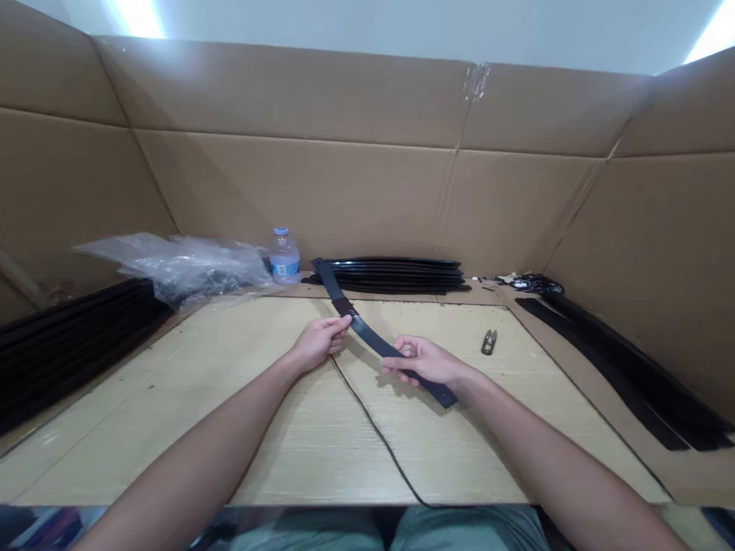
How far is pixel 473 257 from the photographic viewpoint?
2.372 feet

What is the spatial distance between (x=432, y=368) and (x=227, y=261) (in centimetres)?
49.6

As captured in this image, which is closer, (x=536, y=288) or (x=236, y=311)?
(x=236, y=311)

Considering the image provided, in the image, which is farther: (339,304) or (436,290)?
(436,290)

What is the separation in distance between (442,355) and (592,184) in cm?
66.7

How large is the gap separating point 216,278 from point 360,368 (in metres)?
0.445

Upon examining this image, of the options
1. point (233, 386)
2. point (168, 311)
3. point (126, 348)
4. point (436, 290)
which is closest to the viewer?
point (233, 386)

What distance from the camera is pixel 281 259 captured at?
64.1 centimetres

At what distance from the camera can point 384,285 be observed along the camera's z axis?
0.648m

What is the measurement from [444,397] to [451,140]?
65.0 cm

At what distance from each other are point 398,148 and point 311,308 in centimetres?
52.2

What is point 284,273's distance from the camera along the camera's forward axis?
656 mm

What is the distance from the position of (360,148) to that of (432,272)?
0.436 metres

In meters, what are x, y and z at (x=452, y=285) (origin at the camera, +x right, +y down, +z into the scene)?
(0.243, 0.038, 0.676)

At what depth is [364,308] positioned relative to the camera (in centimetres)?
58.2

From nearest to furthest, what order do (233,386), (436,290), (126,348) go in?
(233,386), (126,348), (436,290)

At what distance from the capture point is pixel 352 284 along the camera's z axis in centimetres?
64.5

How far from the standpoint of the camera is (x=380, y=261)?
25.85 inches

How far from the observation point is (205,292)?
602 mm

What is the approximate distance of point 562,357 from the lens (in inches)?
16.82

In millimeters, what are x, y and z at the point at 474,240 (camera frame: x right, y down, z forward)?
(315, -135, 687)

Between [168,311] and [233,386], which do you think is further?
[168,311]

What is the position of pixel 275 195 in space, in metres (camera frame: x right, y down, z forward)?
(-0.233, -0.271, 0.637)
